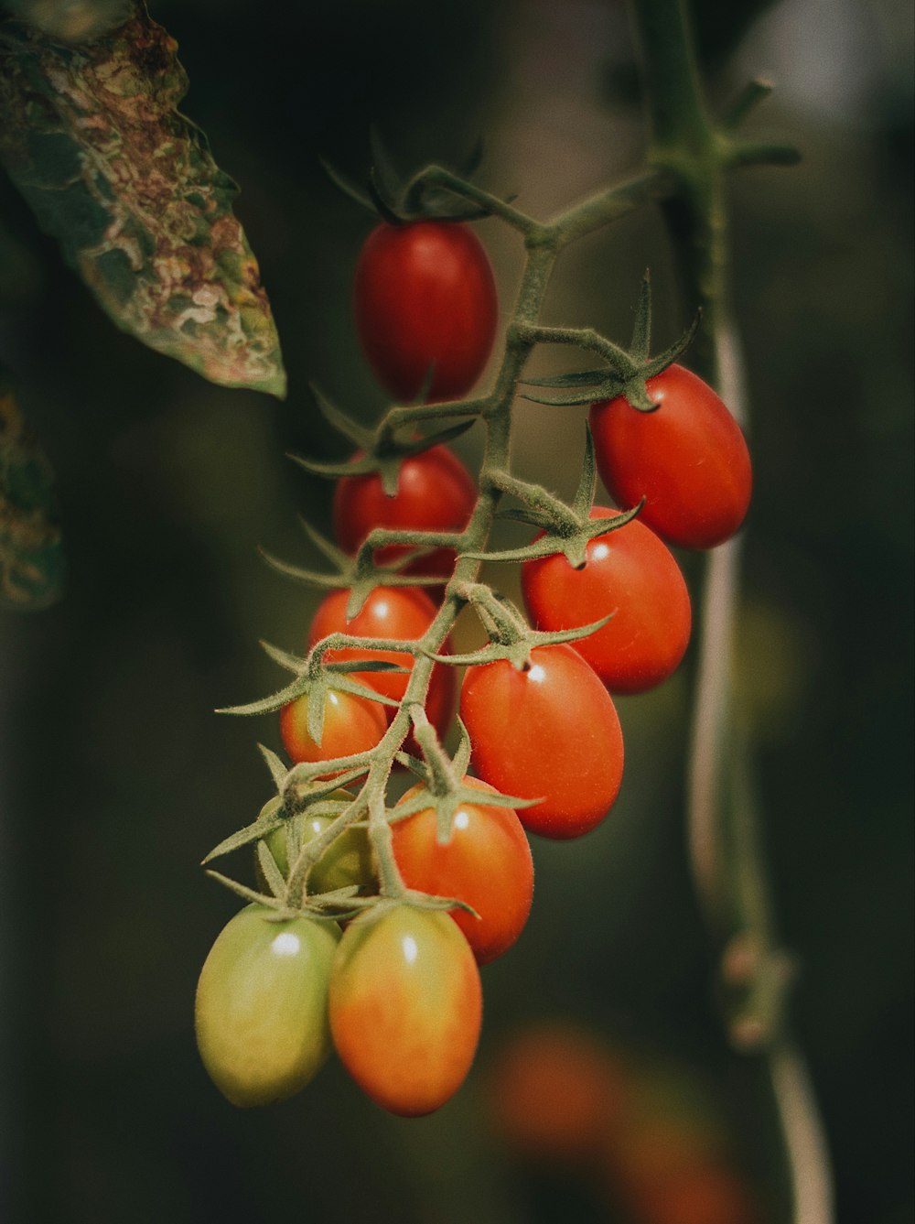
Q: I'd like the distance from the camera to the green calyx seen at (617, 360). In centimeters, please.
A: 32.8 cm
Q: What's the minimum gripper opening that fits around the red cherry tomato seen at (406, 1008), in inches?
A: 0.9 in
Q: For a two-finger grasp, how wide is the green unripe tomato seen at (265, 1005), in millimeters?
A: 22 mm
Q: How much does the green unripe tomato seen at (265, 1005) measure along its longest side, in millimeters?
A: 32 mm
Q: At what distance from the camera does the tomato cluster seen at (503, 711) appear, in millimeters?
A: 306 mm
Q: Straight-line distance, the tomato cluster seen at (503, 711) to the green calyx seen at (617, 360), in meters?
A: 0.072 m
